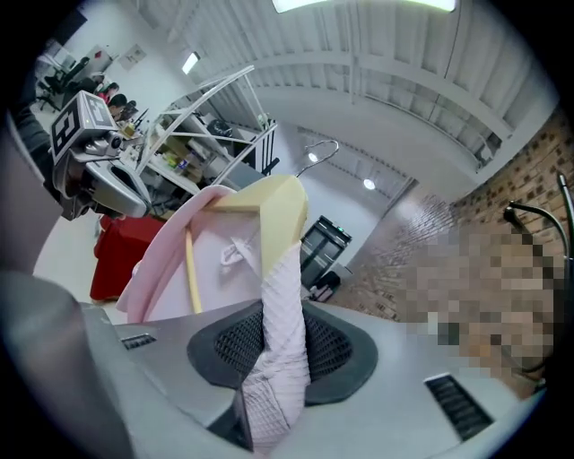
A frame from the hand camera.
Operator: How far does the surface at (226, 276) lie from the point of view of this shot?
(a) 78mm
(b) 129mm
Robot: (b)
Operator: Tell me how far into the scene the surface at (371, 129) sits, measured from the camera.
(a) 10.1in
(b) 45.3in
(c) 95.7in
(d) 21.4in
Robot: (b)
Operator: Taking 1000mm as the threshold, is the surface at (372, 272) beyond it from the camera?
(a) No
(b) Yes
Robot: (b)
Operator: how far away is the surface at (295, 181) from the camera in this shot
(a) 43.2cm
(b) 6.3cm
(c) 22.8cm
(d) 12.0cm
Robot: (d)
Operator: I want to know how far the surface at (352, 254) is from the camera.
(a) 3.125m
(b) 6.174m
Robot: (b)
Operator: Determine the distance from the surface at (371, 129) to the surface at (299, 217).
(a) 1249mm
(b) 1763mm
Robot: (b)
